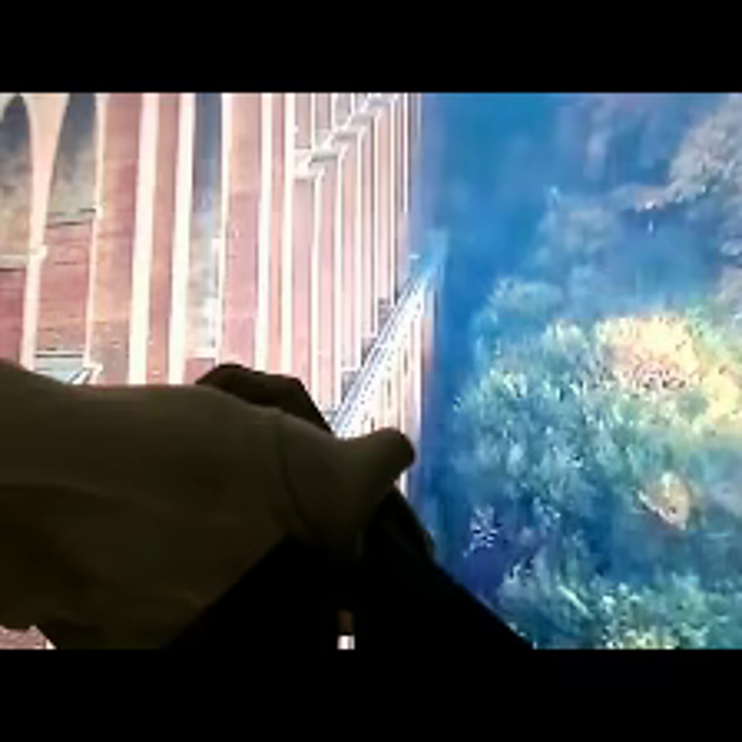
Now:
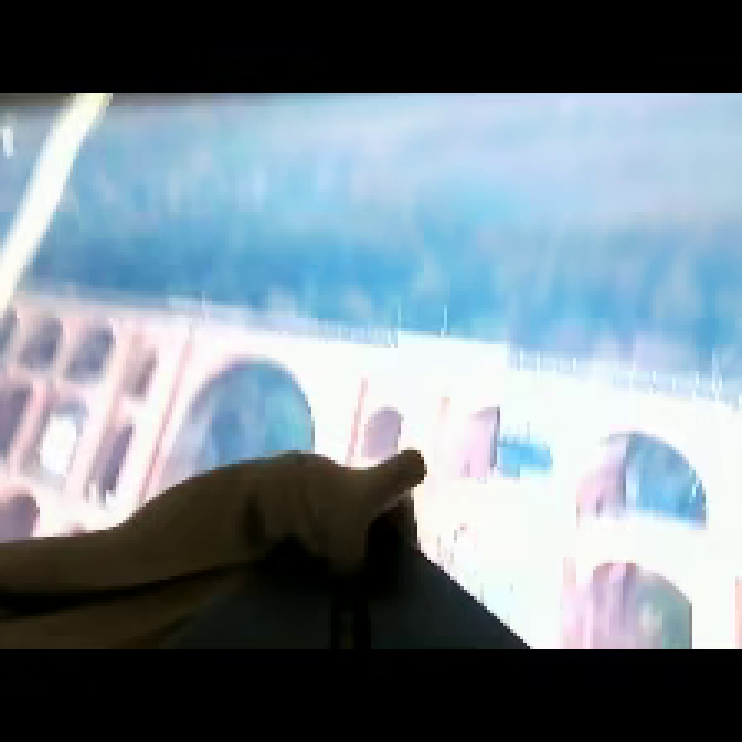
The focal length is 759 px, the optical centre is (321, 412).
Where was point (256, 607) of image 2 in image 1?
on the gripper
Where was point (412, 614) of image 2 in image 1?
on the gripper
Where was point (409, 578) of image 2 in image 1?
on the gripper
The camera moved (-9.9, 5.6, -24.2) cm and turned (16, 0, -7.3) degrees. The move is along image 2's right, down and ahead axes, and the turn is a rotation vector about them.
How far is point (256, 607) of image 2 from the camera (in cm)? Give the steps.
Same point in image 1: it moves with the camera, so can't triangulate
Depth ≈ 11.3 cm
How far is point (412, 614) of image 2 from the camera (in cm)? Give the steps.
Same point in image 1: it moves with the camera, so can't triangulate
Depth ≈ 11.2 cm
